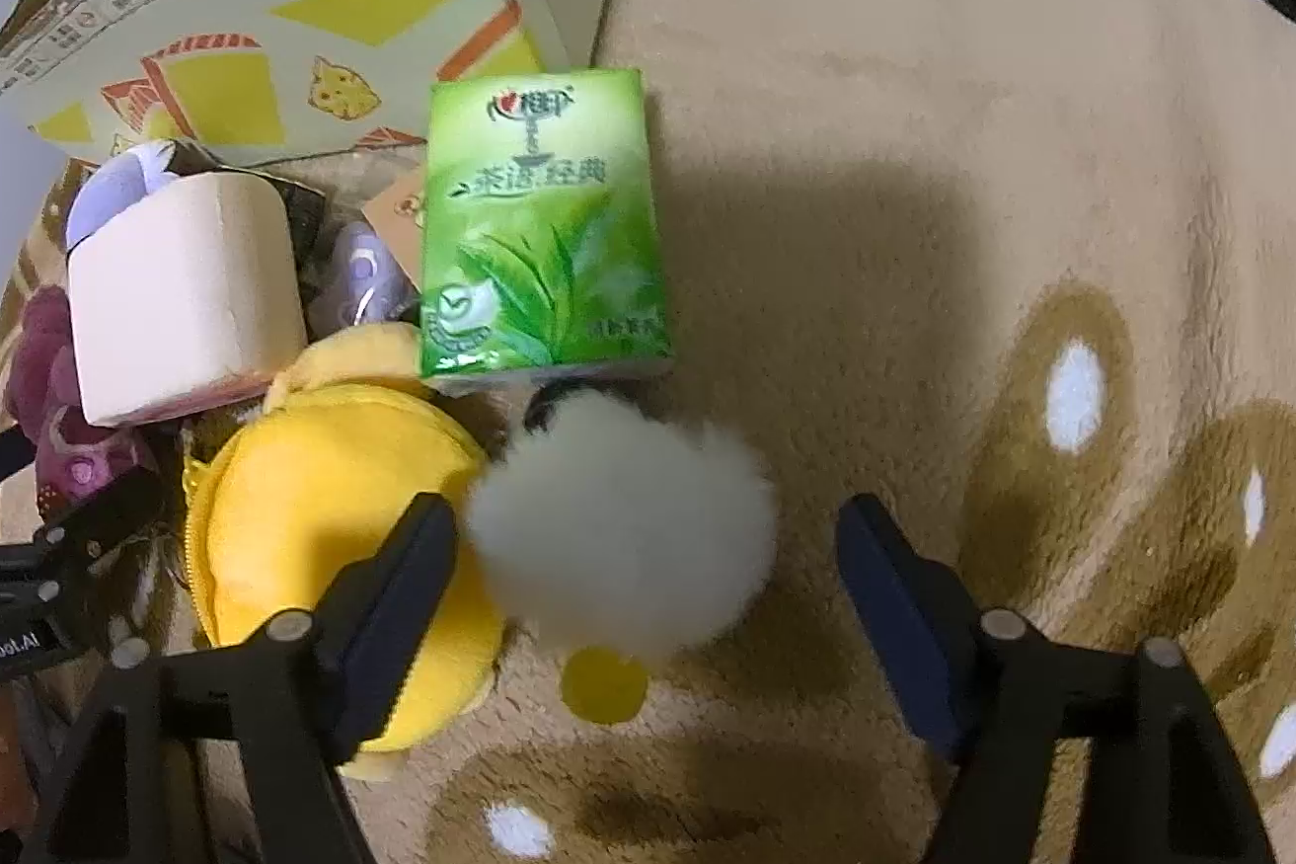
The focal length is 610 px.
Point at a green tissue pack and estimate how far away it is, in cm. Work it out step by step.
Position in the image: (542, 280)
Endpoints: (424, 236), (655, 219)
Size in the image = √((655 − 424)² + (236 − 219)²) = 232 px
Actual size ≈ 5.1 cm
Depth = focal length × actual size ÷ size in the image = 610 × 5.1 ÷ 232 = 13.4 cm
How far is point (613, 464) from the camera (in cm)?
10.8
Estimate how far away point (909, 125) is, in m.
0.154
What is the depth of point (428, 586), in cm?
9.5
